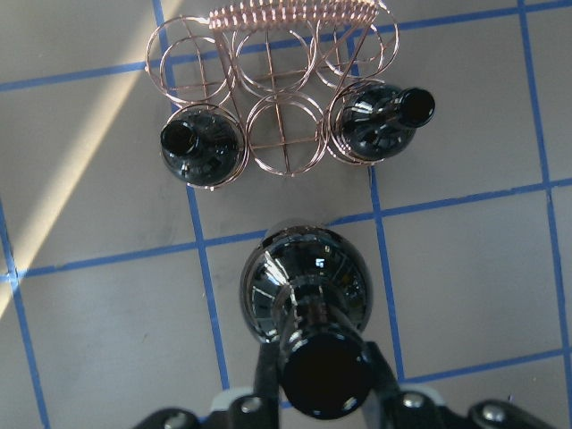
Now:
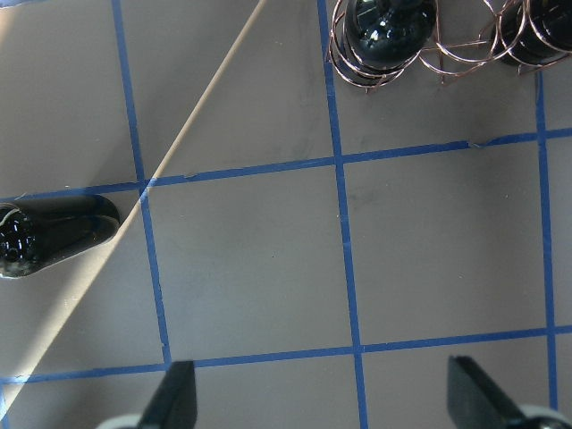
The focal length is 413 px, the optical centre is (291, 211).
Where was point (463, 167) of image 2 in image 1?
hidden
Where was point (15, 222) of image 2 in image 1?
out of view
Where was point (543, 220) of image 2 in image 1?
[385, 287]
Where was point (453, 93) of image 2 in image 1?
[298, 181]
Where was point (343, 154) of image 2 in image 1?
[205, 238]
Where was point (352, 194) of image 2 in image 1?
[215, 274]
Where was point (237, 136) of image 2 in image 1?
[103, 227]
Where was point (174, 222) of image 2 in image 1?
[48, 311]
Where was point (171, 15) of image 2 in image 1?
[33, 118]
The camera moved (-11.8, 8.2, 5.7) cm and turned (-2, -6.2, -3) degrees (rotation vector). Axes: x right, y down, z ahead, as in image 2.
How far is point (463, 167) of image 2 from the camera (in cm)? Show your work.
Match in image 1: hidden, so can't triangulate
Estimated depth ≈ 49.1 cm
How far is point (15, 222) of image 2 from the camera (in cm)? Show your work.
Match in image 1: out of view, so can't triangulate
Estimated depth ≈ 36.6 cm
